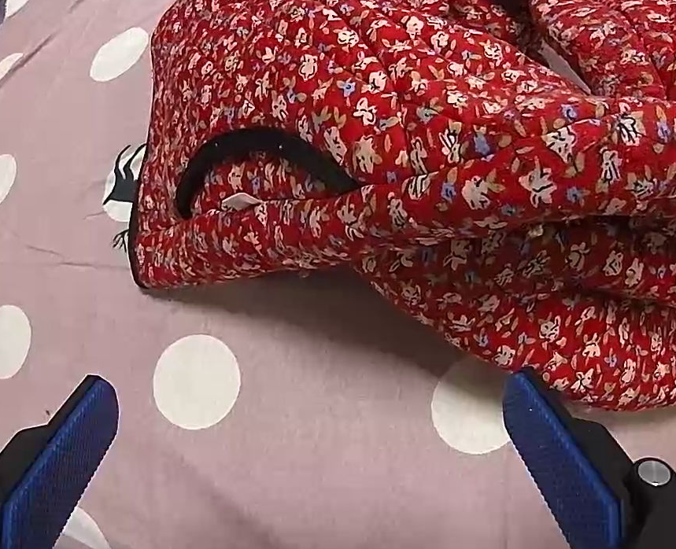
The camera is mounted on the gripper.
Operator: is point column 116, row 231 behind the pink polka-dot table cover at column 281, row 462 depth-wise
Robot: yes
